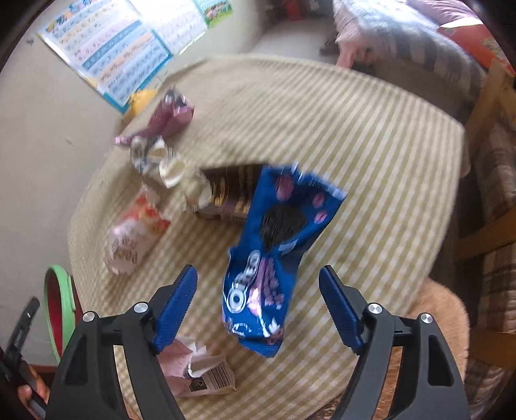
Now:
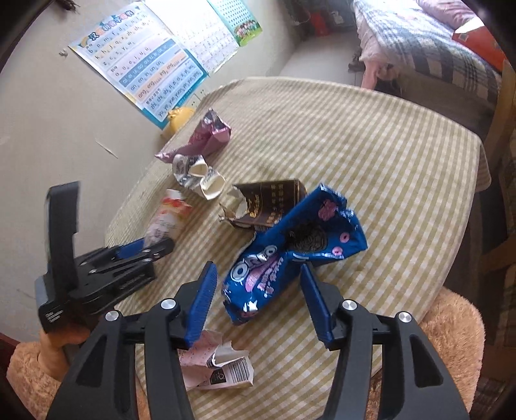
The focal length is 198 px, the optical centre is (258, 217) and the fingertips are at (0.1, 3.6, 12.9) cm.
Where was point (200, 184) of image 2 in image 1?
[159, 170]
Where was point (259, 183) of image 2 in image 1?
[224, 166]
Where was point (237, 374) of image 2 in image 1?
[218, 381]
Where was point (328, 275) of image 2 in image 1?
[308, 267]
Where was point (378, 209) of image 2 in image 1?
[359, 195]
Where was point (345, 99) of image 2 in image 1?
[320, 79]
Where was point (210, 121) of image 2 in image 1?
[171, 101]
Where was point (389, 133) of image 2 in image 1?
[368, 115]
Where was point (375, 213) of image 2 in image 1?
[356, 199]
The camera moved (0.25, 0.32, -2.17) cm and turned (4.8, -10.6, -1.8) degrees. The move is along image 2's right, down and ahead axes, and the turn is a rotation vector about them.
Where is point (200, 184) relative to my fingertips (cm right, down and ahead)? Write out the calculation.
Match in image 1: (159, 170)
Lens distortion: too large to triangulate
Depth ≈ 22.2 cm
Right of the camera ≈ -6.7 cm
Down from the camera ≈ -3.8 cm
From the fingertips = (right, down, depth) − fingertips = (-6.7, -3.8, 22.2) − (0.1, 3.6, 12.9) = (-6.8, -7.4, 9.3) cm
Would closing now pinch that exact spot? no
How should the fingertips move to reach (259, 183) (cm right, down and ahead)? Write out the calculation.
Match in image 1: (224, 166)
Lens distortion: small
Without the rotation = (224, 166) rotated by (-4.8, 10.6, 1.8) degrees = (263, 184)
Shift in x = 263 − 259 = 4 px, too small to triangulate
Depth ≈ 18.6 cm
Right of the camera = (x − centre x) × depth / focal length = (259 − 258) × 18.6 / 198 = 0.1 cm
Down from the camera = (y − centre y) × depth / focal length = (183 − 217) × 18.6 / 198 = -3.2 cm
From the fingertips = (right, down, depth) − fingertips = (0.1, -3.2, 18.6) − (0.1, 3.6, 12.9) = (0.0, -6.8, 5.7) cm
Would closing now pinch that exact spot? no
